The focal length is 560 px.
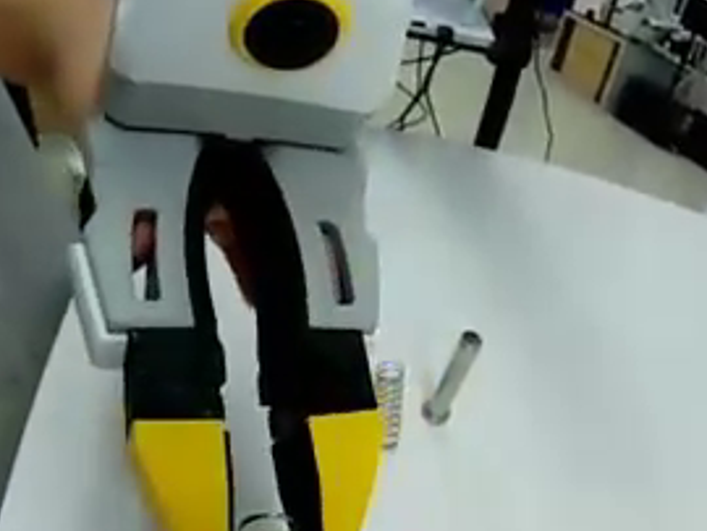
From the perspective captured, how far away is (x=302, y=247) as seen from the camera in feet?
0.494

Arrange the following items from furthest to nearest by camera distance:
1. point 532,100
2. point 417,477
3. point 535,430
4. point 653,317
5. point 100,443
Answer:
1. point 532,100
2. point 653,317
3. point 535,430
4. point 417,477
5. point 100,443

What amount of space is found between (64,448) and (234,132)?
0.576 ft

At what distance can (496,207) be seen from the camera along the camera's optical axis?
531 millimetres

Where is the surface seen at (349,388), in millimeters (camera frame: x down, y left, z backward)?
(31, 1, -140)

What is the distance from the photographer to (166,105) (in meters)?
0.135

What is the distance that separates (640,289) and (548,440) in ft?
0.842

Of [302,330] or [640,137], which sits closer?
[302,330]

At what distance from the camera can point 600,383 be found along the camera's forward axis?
355 millimetres

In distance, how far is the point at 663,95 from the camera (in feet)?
14.684

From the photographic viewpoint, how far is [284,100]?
141mm

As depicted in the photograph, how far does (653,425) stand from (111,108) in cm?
36.6

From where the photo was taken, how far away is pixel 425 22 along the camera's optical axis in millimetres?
483

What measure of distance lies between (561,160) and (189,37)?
349.0cm

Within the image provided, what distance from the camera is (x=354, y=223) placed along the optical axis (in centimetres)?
16.1

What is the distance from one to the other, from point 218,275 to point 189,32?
9.77 inches

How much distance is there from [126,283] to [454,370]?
7.37 inches

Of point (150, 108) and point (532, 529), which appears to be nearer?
point (150, 108)

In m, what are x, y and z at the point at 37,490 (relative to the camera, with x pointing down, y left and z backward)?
(0.096, 0.139, -0.202)

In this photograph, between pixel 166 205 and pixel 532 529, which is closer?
pixel 166 205

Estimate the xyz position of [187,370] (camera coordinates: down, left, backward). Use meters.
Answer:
(0.024, 0.038, -0.122)

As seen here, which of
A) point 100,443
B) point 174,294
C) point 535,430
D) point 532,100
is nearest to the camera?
point 174,294

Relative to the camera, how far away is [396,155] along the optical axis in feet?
1.894
